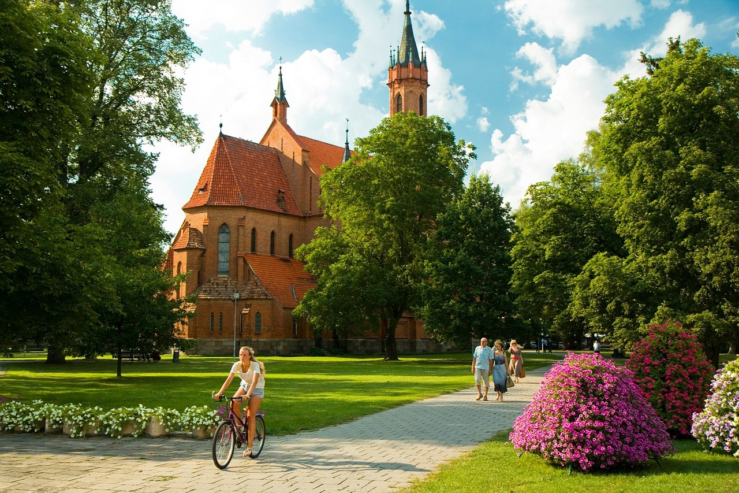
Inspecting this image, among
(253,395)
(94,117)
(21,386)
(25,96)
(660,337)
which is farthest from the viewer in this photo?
(94,117)

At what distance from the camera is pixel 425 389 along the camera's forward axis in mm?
21078

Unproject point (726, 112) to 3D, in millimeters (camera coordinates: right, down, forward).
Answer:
(12441, -4674, 22625)

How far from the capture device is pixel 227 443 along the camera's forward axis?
29.5 ft

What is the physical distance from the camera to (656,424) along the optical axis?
883 centimetres

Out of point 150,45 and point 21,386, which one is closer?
point 21,386

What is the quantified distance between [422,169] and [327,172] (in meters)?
6.41

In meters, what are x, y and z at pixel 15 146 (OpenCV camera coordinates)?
(-7.73, -2.18, 14.18)

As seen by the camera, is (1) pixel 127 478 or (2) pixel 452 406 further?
(2) pixel 452 406

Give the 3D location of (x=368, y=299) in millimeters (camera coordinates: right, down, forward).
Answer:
(-52, 3166, 39062)

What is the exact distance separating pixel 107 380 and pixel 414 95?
43964mm

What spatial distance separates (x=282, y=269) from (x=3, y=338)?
1381 inches

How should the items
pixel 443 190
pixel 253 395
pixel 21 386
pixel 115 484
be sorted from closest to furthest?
pixel 115 484 < pixel 253 395 < pixel 21 386 < pixel 443 190

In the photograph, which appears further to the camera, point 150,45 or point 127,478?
point 150,45

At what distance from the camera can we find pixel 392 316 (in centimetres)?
4153

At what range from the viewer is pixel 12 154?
42.6 feet

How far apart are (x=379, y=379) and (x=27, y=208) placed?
50.2ft

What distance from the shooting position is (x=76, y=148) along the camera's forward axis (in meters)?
31.4

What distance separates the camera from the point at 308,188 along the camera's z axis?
5722 cm

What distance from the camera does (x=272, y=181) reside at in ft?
184

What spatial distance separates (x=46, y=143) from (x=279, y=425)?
28.6ft

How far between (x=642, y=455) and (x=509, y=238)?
98.0 ft

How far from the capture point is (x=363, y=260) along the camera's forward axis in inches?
1561
